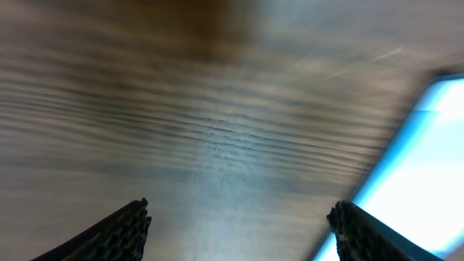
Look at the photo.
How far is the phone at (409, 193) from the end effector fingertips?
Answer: Approx. 9.7 cm
